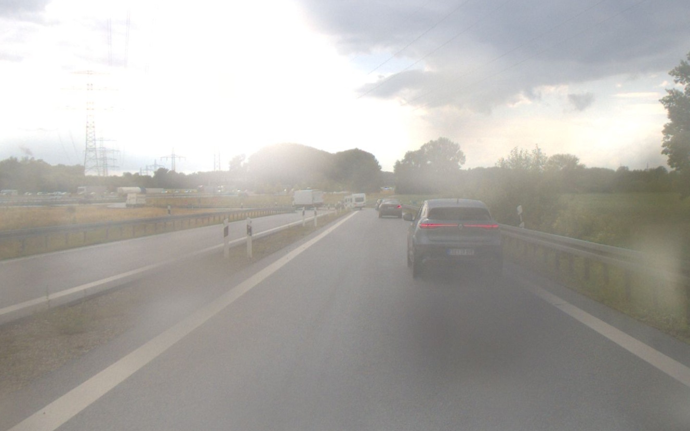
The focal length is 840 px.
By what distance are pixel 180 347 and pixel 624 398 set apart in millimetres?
4539

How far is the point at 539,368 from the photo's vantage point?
7570 mm

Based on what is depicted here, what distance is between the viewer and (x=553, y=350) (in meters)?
8.53

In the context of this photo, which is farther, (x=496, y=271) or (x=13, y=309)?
(x=496, y=271)

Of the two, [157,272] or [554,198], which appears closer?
[157,272]

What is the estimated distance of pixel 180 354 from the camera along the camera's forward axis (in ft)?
27.3

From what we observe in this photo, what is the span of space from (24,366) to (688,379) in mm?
6159

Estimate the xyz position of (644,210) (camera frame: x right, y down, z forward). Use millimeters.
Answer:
(8938, -134, 24433)

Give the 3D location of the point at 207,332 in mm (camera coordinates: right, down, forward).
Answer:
(-1565, 1279, 9824)

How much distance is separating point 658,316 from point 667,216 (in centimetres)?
1476

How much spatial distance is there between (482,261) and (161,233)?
32021mm

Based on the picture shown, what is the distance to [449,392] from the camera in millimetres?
6651

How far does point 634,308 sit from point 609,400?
5.82 meters

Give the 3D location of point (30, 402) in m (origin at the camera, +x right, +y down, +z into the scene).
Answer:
(-2.34, 1.33, 6.52)

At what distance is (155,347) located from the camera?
873 centimetres

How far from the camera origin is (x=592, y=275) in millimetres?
16132

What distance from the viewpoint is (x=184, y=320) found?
10438 mm

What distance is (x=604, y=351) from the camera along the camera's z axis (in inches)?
330

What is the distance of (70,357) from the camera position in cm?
864

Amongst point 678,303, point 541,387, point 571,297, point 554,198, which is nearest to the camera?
point 541,387

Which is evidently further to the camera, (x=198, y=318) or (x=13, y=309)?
(x=13, y=309)

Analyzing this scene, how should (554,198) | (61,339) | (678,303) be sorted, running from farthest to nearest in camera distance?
(554,198) → (678,303) → (61,339)

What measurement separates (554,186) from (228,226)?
66.7ft
